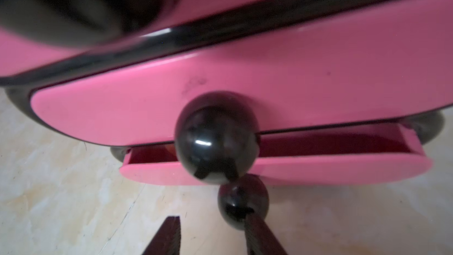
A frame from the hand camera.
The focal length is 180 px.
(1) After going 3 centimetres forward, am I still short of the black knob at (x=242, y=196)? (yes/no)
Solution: no
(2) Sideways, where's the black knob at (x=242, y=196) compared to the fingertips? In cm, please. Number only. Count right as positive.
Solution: +1.7
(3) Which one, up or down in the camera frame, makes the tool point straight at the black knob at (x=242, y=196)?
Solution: up
